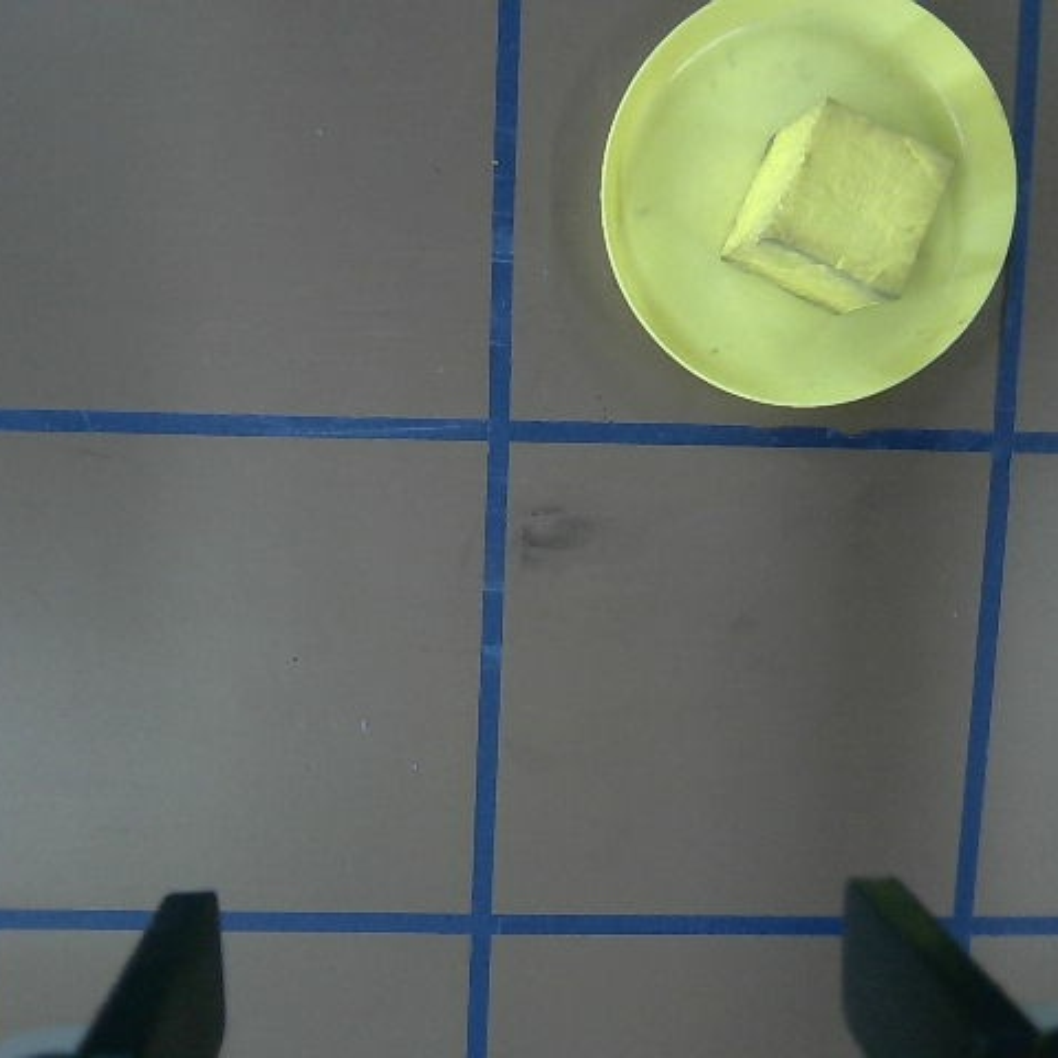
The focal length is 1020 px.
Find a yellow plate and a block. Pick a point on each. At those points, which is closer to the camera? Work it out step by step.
Yellow plate: pixel (748, 65), depth ≈ 45.3 cm
Block: pixel (836, 210), depth ≈ 40.2 cm
Compare the depths: 40.2 < 45.3
Answer: block
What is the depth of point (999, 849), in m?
0.50
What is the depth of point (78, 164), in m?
0.45
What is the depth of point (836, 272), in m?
0.41
